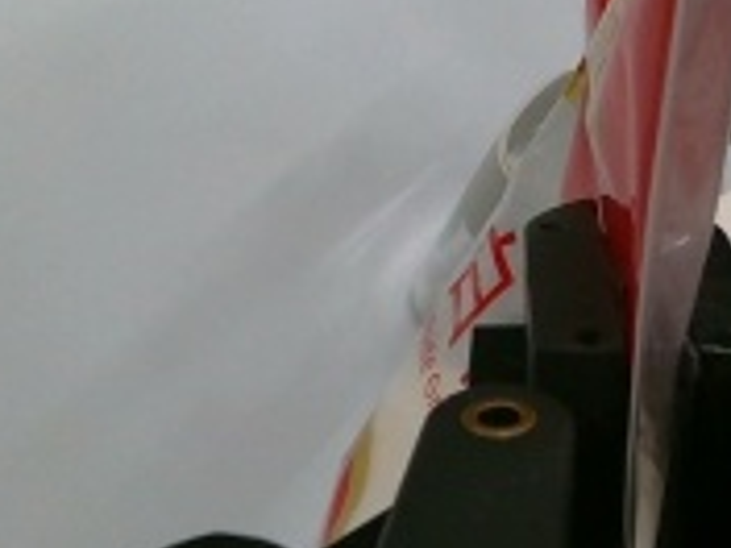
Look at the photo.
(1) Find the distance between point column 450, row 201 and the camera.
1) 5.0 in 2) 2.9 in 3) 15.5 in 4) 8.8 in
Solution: 3
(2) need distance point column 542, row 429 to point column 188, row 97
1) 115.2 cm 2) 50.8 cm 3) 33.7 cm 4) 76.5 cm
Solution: 3
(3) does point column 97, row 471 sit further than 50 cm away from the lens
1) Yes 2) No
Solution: 2
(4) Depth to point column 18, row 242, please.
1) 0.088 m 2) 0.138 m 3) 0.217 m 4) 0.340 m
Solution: 4
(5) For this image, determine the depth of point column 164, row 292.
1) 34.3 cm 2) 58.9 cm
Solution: 1
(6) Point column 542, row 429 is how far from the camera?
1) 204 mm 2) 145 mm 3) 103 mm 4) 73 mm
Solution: 4
